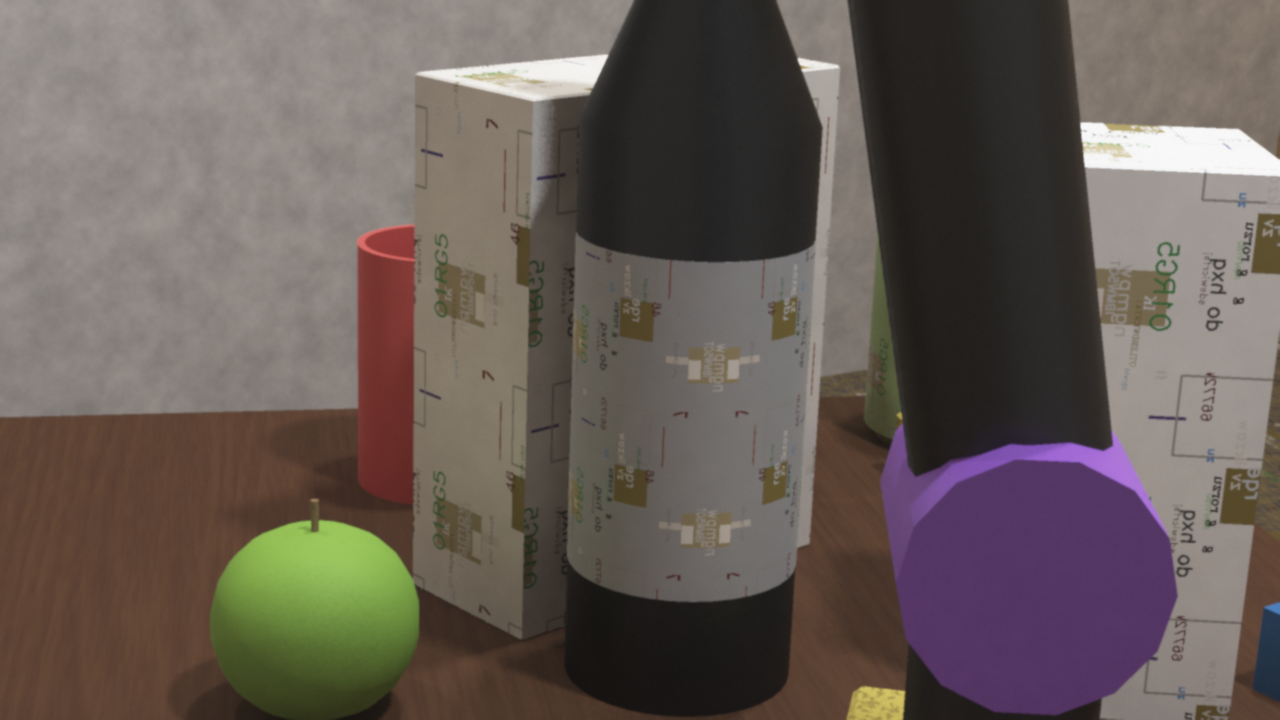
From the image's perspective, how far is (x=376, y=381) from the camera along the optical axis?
2.680ft

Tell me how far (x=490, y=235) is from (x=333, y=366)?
2.916 m

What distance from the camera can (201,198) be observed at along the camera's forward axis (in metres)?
3.341

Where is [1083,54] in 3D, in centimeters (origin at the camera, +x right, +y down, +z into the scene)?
(93.5, -64.4, 427.3)

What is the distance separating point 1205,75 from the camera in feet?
14.693

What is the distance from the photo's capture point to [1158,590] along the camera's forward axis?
0.388 meters

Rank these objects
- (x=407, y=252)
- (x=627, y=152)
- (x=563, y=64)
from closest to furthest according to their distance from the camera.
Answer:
(x=627, y=152)
(x=563, y=64)
(x=407, y=252)

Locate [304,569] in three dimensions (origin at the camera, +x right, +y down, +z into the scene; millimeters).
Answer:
(-101, 63, 613)

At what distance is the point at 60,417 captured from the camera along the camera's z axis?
912 mm

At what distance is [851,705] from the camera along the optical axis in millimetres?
601

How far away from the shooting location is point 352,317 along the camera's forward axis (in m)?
3.543

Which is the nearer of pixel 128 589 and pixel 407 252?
pixel 128 589

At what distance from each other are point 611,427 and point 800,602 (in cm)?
14.6

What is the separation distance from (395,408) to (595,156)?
0.230 m

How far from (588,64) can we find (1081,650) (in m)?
0.381

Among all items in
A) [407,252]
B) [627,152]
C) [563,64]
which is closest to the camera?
[627,152]

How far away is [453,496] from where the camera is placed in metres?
0.715

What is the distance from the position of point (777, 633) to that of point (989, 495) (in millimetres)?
283

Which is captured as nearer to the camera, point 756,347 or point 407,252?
point 756,347

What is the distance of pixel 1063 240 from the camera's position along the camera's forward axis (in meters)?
0.384

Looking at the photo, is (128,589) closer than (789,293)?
No

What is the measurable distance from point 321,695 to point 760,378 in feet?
0.540

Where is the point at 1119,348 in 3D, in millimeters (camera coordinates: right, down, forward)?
(147, -4, 622)
